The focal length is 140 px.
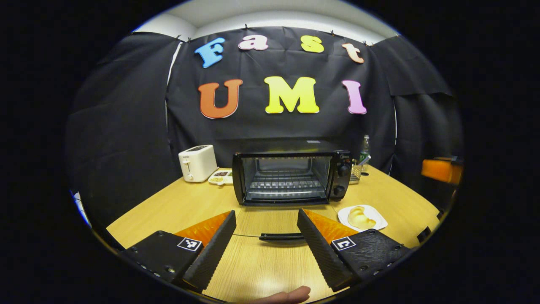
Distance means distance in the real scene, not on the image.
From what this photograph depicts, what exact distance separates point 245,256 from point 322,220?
0.204 m

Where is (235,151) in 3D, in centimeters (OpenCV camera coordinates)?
(-19.3, -2.4, 77.5)

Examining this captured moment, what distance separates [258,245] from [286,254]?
0.208 ft

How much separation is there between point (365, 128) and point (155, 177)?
1.437m

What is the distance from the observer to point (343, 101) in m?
0.684

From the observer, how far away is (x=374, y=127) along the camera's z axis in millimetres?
718

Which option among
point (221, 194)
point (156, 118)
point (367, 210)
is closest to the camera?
point (367, 210)

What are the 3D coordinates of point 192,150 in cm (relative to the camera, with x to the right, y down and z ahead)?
(-34.4, -2.5, 54.2)

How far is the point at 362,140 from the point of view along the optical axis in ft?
2.432

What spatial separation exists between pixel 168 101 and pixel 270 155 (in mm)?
858

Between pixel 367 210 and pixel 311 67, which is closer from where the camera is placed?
pixel 367 210

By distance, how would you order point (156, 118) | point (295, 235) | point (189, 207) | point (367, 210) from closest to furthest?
point (295, 235)
point (367, 210)
point (189, 207)
point (156, 118)

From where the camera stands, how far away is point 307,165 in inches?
20.19

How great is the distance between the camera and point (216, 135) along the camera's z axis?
29.46 inches

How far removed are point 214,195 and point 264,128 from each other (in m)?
0.487

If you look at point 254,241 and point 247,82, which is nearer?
point 254,241

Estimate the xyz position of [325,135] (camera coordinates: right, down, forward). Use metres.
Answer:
(0.333, -0.128, 0.739)

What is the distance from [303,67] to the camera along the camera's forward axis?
66.6 cm

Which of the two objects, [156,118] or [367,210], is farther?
[156,118]

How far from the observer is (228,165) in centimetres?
79.5

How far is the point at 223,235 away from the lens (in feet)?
0.308

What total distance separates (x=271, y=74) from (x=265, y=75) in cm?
3.5

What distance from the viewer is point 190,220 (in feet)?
0.937
